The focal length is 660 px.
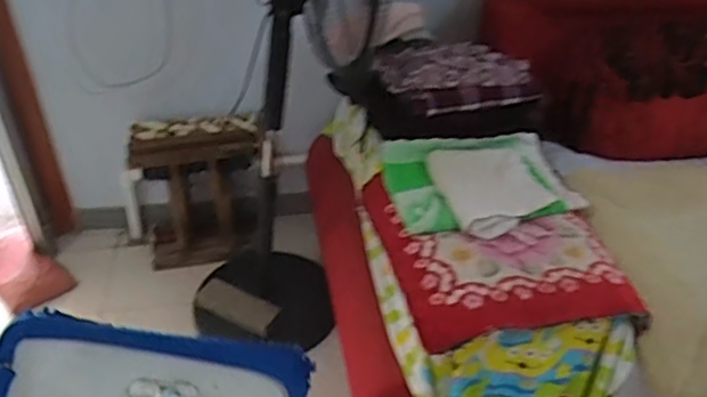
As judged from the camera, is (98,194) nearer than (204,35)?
No

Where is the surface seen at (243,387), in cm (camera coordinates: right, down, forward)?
(-13.9, 23.8, 83.7)

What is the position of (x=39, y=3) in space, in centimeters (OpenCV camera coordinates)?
(-77.5, -47.9, 163.6)

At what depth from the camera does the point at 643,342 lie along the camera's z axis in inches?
46.47

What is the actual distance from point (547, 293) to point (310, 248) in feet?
3.089

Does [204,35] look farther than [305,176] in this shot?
No

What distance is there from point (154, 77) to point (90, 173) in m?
0.389

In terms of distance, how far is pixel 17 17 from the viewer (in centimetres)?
167.4

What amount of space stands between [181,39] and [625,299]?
1.233 metres

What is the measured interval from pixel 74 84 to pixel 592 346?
1.419 meters

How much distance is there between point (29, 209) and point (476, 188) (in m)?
1.245

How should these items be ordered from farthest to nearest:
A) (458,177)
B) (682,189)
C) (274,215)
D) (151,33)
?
1. (274,215)
2. (151,33)
3. (682,189)
4. (458,177)

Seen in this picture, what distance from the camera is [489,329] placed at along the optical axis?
3.412ft

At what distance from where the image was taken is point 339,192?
1790 mm

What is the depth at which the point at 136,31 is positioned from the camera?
5.540ft

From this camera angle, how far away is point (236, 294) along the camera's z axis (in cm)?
167.9

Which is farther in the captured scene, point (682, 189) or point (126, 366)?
point (682, 189)

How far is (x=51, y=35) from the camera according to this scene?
1680mm

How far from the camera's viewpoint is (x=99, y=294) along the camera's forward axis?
6.103 ft

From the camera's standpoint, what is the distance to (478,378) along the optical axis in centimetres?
115.2

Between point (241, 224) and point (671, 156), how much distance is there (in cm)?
115.4

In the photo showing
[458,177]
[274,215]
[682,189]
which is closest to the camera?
[458,177]

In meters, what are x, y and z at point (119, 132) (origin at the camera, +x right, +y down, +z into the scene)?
(-0.653, -0.183, 1.848)
